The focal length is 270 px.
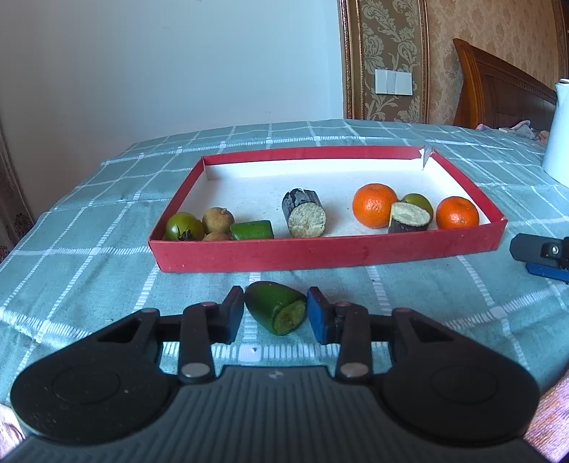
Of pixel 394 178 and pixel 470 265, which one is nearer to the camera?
pixel 470 265

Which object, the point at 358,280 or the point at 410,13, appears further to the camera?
the point at 410,13

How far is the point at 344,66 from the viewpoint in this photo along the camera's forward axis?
74.0 centimetres

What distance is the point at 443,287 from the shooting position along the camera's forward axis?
7.12 inches

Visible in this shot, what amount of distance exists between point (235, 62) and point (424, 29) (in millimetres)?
741

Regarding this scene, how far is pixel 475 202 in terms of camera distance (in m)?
0.242

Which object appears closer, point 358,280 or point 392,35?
point 358,280

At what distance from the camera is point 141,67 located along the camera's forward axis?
25.10 inches

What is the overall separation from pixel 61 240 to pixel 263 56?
30.21 inches

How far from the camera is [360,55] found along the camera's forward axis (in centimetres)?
73.0

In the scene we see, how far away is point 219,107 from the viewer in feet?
2.562

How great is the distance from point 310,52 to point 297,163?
645mm

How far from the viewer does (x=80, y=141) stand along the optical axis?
0.683 m

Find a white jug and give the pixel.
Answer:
[559, 131]

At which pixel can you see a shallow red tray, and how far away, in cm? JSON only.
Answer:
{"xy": [319, 252], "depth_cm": 19.4}

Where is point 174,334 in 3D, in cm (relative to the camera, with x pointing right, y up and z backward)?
(-4.0, -3.8, -8.8)

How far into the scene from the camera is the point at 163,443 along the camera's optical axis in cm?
3.5

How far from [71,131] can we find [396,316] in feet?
3.301

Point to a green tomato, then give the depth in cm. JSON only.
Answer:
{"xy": [183, 226], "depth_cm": 21.2}

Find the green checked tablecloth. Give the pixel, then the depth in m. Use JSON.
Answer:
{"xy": [83, 232], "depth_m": 0.273}

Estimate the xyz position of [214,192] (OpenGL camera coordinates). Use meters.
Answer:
(-0.086, 0.048, -0.324)
